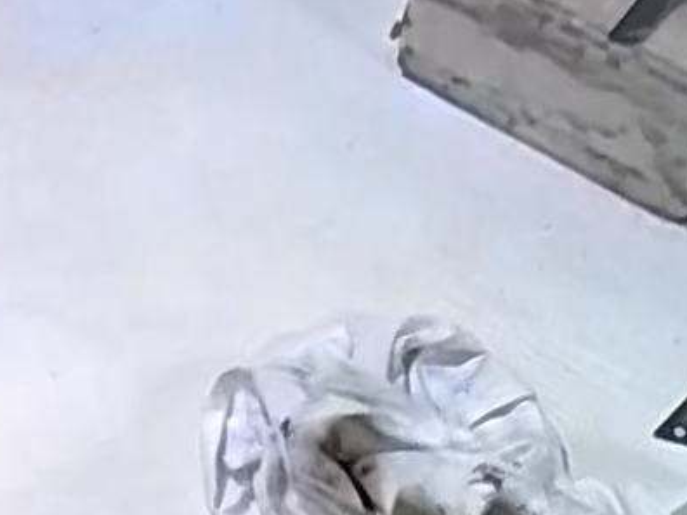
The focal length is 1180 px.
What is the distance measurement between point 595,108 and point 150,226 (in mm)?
260

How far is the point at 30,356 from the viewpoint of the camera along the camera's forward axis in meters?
0.620

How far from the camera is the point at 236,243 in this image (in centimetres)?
66.1

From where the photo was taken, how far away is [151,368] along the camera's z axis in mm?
611

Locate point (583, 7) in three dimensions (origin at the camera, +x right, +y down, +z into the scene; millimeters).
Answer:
(132, -137, 656)

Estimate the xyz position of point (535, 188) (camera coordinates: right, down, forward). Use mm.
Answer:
(111, -40, 692)

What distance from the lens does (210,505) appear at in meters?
0.558

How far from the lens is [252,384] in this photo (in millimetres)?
588

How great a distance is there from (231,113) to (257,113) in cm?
1.6

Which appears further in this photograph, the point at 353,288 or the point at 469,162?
the point at 469,162

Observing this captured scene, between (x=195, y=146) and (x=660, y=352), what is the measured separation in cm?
29.2

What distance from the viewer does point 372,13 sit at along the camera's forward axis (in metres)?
0.759

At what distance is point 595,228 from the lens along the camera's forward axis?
67.8 centimetres

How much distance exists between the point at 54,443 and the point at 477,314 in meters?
0.229

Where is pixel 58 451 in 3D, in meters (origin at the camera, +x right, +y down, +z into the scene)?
(-0.142, 0.096, 0.582)

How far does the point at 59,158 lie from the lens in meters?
0.699

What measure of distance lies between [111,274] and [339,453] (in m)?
0.185

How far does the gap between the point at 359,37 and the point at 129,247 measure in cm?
20.7

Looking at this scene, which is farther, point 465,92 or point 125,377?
point 465,92

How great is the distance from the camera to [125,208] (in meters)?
0.682
